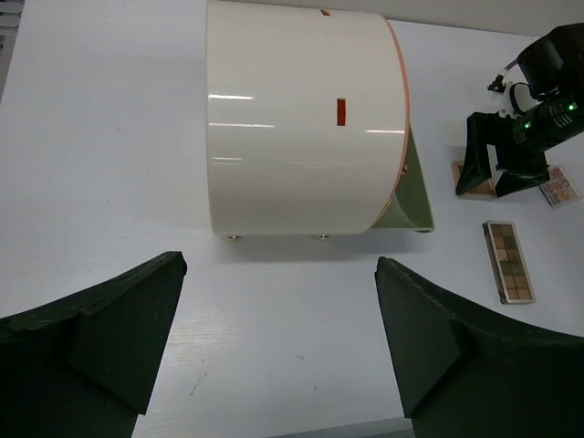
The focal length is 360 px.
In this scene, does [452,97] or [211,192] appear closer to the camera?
[211,192]

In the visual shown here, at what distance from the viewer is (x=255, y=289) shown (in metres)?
0.46

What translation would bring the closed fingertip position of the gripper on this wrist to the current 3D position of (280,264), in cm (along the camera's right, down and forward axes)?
(-0.9, 3.9, 33.2)

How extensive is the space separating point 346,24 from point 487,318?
0.30 meters

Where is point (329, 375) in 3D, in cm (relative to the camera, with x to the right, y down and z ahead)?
(4.7, 19.0, 44.2)

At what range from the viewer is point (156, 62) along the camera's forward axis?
0.56 metres

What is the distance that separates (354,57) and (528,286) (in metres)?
0.46

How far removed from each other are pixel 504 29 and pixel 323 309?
29.24 inches

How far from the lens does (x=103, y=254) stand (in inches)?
17.42

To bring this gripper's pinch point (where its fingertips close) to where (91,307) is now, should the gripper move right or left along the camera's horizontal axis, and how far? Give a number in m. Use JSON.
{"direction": "left", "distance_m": 0.041}

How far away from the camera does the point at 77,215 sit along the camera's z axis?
1.487 feet

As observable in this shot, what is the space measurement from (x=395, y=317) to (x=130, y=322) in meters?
0.09

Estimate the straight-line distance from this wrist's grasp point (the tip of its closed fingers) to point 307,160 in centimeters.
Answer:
16.4

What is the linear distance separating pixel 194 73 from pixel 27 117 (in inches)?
9.56

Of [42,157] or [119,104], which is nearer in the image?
[42,157]

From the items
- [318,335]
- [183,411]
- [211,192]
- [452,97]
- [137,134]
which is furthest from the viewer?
[452,97]

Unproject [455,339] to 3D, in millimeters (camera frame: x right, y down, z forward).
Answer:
(37, 27, 81)

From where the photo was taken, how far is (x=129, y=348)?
0.10 metres

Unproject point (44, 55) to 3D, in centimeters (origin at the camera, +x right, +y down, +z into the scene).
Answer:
(-37.0, -25.0, 52.9)

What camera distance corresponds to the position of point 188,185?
1.631 ft

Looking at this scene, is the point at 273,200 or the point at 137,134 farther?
the point at 137,134

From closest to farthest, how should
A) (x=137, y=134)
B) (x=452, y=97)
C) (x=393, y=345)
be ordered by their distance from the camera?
(x=393, y=345), (x=137, y=134), (x=452, y=97)

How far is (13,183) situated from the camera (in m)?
0.45

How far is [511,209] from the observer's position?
1.945 ft

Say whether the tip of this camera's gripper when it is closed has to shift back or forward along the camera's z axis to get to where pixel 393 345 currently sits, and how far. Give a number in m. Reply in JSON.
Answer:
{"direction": "back", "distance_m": 0.023}

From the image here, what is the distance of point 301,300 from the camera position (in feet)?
1.54

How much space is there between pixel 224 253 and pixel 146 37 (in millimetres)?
386
